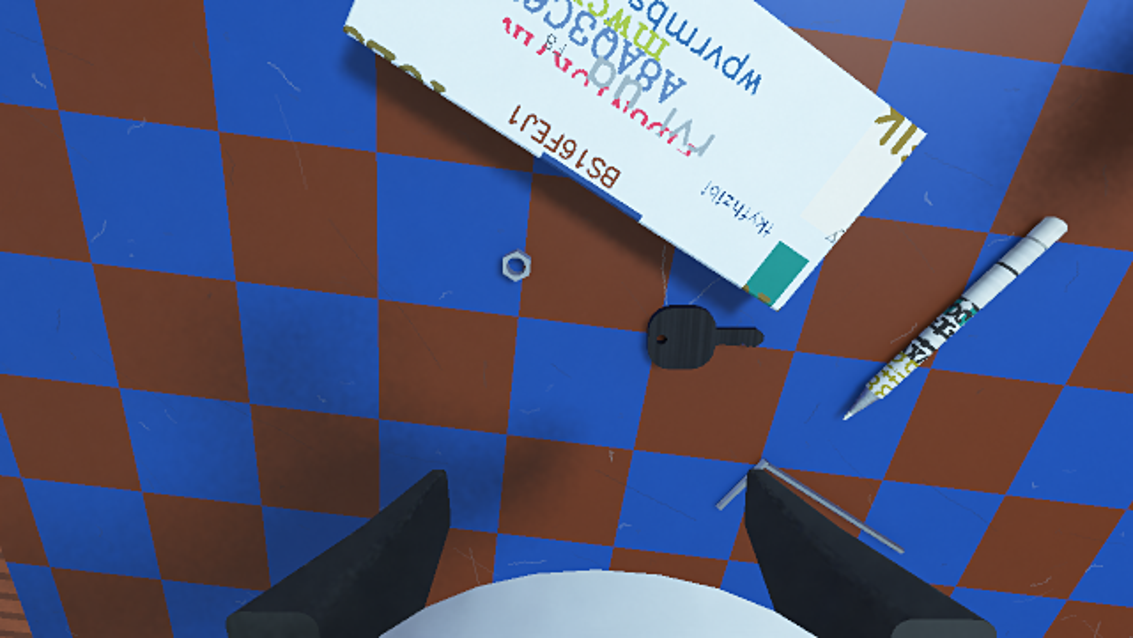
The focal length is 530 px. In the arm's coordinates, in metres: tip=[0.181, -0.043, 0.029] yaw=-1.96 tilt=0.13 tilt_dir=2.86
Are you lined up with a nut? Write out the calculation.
Nut: at (516, 273)
Where the gripper would land: (589, 338)
Gap right in the image ≈ -0.026 m
Gap up in the image ≈ 0.027 m
Image right, in the arm's axes = (cos(yaw), sin(yaw)) = (cos(-1.96), sin(-1.96)) = (-0.379, -0.925)
Image up, in the arm's axes = (-sin(yaw), cos(yaw)) = (0.925, -0.379)
Move = gap right · image right + gap up · image up = -0.026 · (-0.379, -0.925) + 0.027 · (0.925, -0.379) = (0.035, 0.014) m
New position = tip + move = (0.181, -0.043) + (0.035, 0.014) = (0.216, -0.029) m
Length of the move = √(0.035² + 0.014²) = 0.038 m
Lined up (within 0.02 m)? 0.038 ≥ 0.02, so no
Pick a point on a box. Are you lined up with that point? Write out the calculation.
Box: at (666, 116)
Where the gripper would land: (589, 338)
Gap right in the image ≈ 0.023 m
Gap up in the image ≈ 0.080 m
Image right, in the arm's axes = (cos(yaw), sin(yaw)) = (cos(-1.96), sin(-1.96)) = (-0.379, -0.925)
Image up, in the arm's axes = (-sin(yaw), cos(yaw)) = (0.925, -0.379)
Move = gap right · image right + gap up · image up = 0.023 · (-0.379, -0.925) + 0.080 · (0.925, -0.379) = (0.065, -0.052) m
New position = tip + move = (0.181, -0.043) + (0.065, -0.052) = (0.246, -0.095) m
Length of the move = √(0.065² + (-0.052)²) = 0.083 m
Lined up (within 0.02 m)? 0.083 ≥ 0.02, so no
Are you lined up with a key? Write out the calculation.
Key: at (693, 337)
Where the gripper would land: (589, 338)
Gap right in the image ≈ 0.038 m
Gap up in the image ≈ 0.002 m
Image right, in the arm's axes = (cos(yaw), sin(yaw)) = (cos(-1.96), sin(-1.96)) = (-0.379, -0.925)
Image up, in the arm's axes = (-sin(yaw), cos(yaw)) = (0.925, -0.379)
Move = gap right · image right + gap up · image up = 0.038 · (-0.379, -0.925) + 0.002 · (0.925, -0.379) = (-0.013, -0.036) m
New position = tip + move = (0.181, -0.043) + (-0.013, -0.036) = (0.168, -0.079) m
Length of the move = √((-0.013)² + (-0.036)²) = 0.038 m
Lined up (within 0.02 m)? 0.038 ≥ 0.02, so no
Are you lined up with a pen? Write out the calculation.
Pen: at (962, 311)
Where the gripper would land: (589, 338)
Gap right in the image ≈ 0.133 m
Gap up in the image ≈ 0.011 m
Image right, in the arm's axes = (cos(yaw), sin(yaw)) = (cos(-1.96), sin(-1.96)) = (-0.379, -0.925)
Image up, in the arm's axes = (-sin(yaw), cos(yaw)) = (0.925, -0.379)
Move = gap right · image right + gap up · image up = 0.133 · (-0.379, -0.925) + 0.011 · (0.925, -0.379) = (-0.040, -0.127) m
New position = tip + move = (0.181, -0.043) + (-0.040, -0.127) = (0.141, -0.170) m
Length of the move = √((-0.040)² + (-0.127)²) = 0.133 m
Lined up (within 0.02 m)? 0.133 ≥ 0.02, so no
